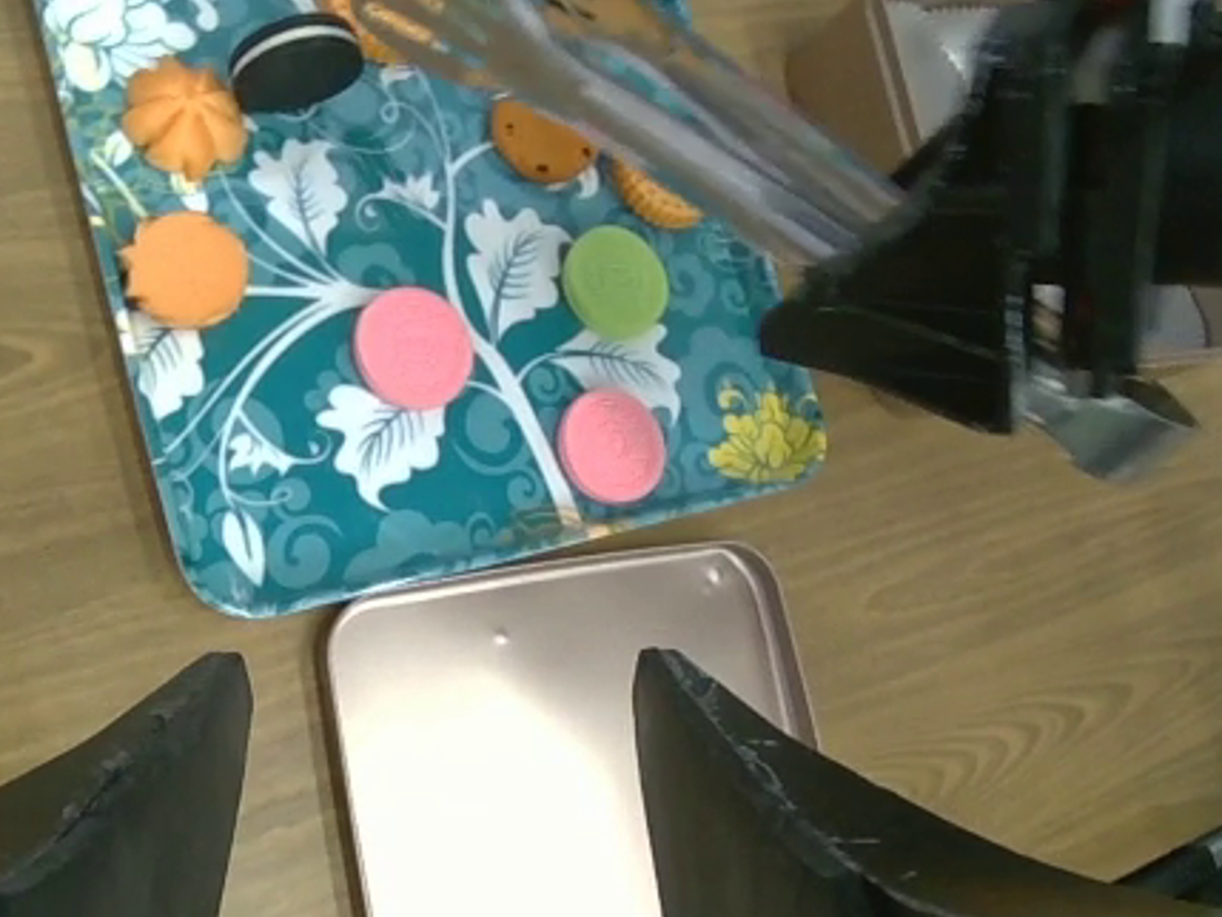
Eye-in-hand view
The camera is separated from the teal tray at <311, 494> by 37.5 cm.
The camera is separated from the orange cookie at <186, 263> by 36.0 cm.
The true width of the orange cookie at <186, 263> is 3.9 cm.
